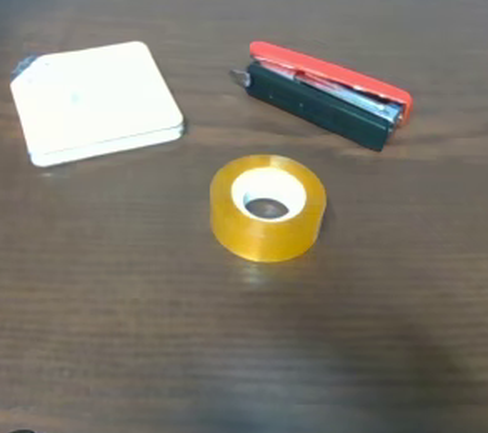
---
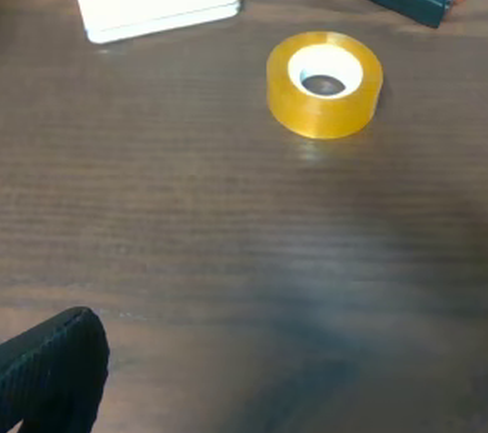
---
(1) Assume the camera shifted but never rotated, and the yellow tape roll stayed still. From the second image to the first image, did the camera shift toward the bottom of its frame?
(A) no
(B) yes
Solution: A
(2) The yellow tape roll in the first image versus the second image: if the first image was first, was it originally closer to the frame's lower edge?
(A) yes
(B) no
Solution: A
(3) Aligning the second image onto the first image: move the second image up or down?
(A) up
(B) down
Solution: B
